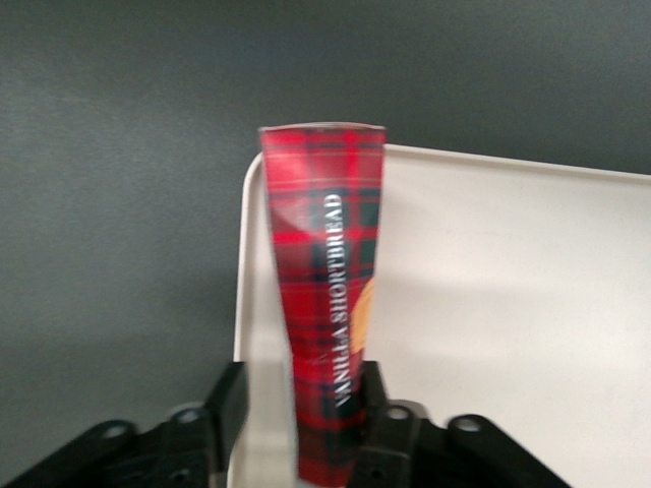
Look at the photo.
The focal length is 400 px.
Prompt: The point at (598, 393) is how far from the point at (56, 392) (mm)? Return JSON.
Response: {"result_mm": 333}

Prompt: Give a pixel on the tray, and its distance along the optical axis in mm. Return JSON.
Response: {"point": [509, 304], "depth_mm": 251}

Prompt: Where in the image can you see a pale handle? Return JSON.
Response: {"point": null}

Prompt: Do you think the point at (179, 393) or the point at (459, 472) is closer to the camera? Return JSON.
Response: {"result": "point at (459, 472)"}

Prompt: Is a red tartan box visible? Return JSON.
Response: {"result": true}

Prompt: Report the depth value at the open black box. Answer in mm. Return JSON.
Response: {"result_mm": null}

